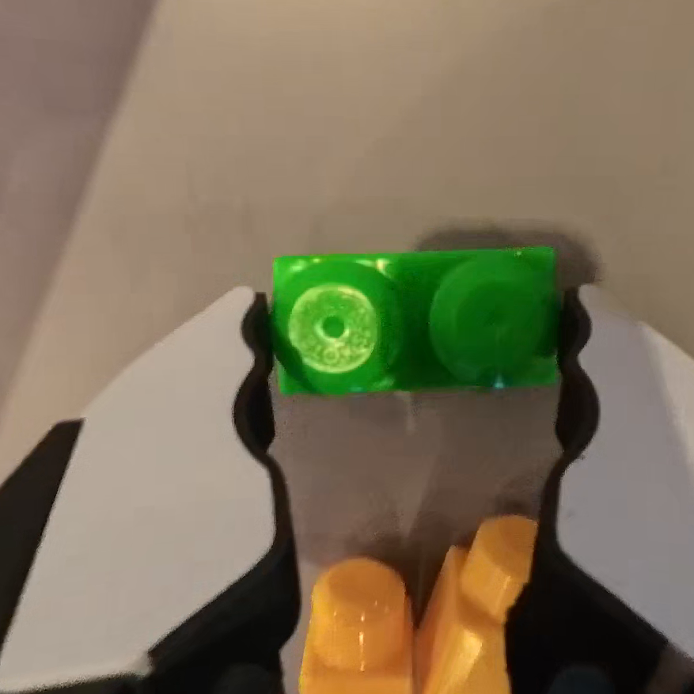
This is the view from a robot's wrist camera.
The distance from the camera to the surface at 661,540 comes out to 6.9 centimeters.
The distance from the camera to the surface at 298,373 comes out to 12.7 centimeters.
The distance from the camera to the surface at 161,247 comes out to 16.6 centimeters.
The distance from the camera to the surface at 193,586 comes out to 7.1 centimeters.
